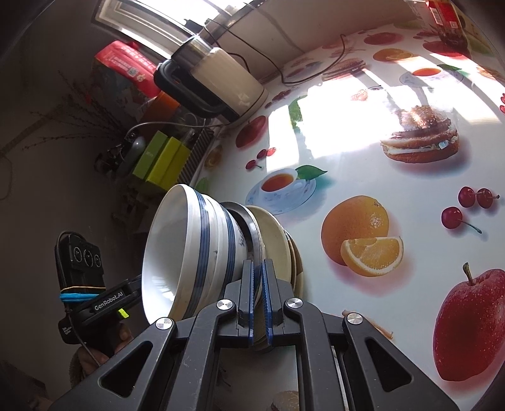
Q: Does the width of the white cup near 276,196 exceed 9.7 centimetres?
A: no
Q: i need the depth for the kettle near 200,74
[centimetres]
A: 32.1 centimetres
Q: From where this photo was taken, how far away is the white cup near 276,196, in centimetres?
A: 24.1 centimetres
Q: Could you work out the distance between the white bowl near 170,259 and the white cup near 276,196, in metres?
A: 0.144 metres
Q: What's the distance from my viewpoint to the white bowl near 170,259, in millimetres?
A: 172 millimetres
